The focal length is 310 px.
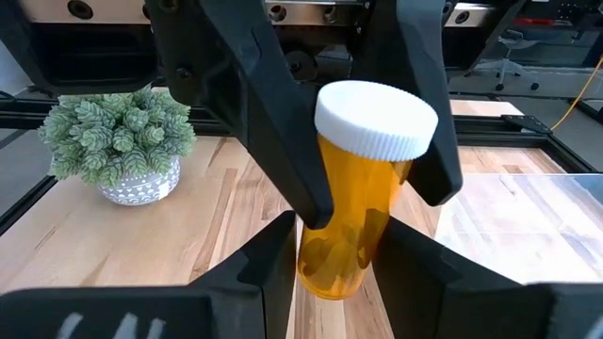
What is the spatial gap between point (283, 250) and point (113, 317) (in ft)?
0.144

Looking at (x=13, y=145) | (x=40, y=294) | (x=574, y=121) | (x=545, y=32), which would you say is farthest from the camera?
(x=574, y=121)

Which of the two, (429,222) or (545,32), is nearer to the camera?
(429,222)

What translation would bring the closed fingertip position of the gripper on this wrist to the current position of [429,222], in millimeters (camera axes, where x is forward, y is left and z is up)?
(249, -130, -44)

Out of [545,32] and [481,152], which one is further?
[545,32]

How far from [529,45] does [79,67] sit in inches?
149.32

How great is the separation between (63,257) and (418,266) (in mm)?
357

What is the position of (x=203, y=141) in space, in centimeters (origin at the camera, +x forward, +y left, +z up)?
(47.1, 16.4, 4.3)

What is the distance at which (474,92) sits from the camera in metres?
2.936

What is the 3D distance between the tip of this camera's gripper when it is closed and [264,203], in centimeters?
27.2

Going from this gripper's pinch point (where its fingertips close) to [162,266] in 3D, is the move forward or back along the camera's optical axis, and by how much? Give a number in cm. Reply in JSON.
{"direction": "forward", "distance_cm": 18.7}

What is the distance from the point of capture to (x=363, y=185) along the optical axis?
0.073 m

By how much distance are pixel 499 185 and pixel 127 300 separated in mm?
479

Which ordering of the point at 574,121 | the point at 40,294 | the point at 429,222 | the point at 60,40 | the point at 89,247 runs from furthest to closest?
the point at 574,121 → the point at 429,222 → the point at 89,247 → the point at 60,40 → the point at 40,294

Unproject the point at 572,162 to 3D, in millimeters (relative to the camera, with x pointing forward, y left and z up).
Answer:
(452, -393, 10)

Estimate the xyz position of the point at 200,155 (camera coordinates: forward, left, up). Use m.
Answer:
(0.442, 0.159, 0.020)

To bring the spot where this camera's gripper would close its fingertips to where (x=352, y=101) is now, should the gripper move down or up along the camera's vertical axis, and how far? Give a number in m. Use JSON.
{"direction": "up", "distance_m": 0.034}

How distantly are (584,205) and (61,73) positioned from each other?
0.531 m

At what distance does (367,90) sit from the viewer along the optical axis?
7.6 centimetres

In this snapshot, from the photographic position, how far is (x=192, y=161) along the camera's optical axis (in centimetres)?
43.1

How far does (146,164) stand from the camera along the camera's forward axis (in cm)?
31.0

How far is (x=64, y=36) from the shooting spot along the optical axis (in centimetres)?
9.6

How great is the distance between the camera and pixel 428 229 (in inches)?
13.80

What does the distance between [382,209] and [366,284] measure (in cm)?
23.7

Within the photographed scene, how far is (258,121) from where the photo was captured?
2.98 inches

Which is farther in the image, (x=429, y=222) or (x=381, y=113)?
(x=429, y=222)

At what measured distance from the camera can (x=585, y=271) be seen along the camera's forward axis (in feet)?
1.023
